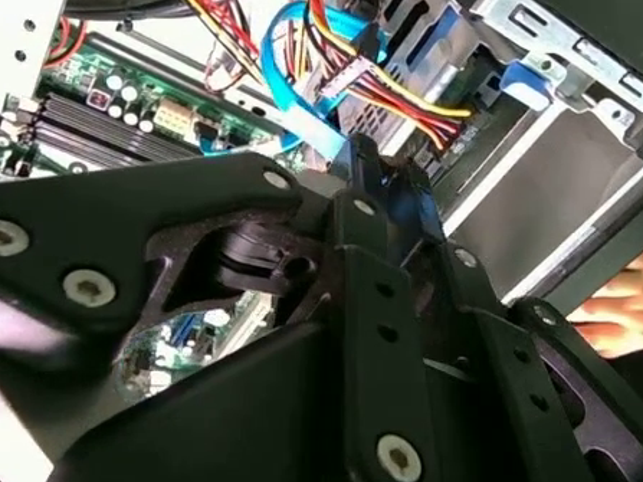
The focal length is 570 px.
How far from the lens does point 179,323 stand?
1.473 feet

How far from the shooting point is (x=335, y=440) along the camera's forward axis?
2.64 inches

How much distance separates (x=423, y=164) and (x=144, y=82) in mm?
187

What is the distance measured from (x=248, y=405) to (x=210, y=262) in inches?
1.63

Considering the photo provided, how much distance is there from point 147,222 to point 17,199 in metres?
0.02

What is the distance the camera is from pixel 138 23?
1.009 ft

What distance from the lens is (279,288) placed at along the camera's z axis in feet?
0.37

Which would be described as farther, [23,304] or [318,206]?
[318,206]

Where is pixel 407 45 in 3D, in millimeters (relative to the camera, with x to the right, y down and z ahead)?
(36, -81, 232)

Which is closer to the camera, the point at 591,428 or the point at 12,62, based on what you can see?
the point at 591,428

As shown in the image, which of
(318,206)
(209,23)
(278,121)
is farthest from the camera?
(278,121)

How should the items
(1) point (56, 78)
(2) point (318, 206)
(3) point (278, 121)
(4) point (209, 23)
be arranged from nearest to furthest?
(2) point (318, 206) < (4) point (209, 23) < (1) point (56, 78) < (3) point (278, 121)

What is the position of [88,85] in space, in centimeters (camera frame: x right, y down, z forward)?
(-13.0, -8.7, 31.8)

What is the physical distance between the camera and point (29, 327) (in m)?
0.07

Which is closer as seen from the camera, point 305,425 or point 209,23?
point 305,425

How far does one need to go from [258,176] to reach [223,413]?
2.04 inches

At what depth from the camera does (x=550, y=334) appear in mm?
114

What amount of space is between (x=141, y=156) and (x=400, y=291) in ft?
0.93

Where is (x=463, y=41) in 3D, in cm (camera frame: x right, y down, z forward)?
(5.0, -7.0, 19.5)

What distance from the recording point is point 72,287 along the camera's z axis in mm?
69

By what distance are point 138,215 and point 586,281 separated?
0.20 m

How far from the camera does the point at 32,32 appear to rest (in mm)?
157

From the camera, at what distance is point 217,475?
63mm
